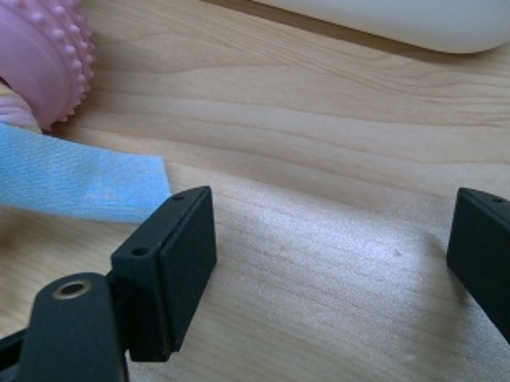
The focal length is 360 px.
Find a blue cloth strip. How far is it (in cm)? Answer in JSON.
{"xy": [35, 171], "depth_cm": 9.0}
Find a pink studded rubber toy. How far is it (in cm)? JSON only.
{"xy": [19, 37], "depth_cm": 9.2}
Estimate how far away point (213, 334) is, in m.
0.094
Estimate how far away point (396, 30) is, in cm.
13.3
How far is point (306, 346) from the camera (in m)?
0.092
